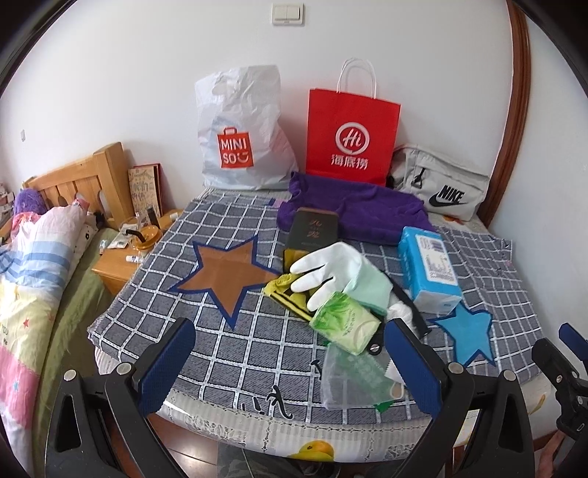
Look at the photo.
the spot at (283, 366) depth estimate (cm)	26.0
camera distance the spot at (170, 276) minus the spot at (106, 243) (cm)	-37.1
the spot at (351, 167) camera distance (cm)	54.9
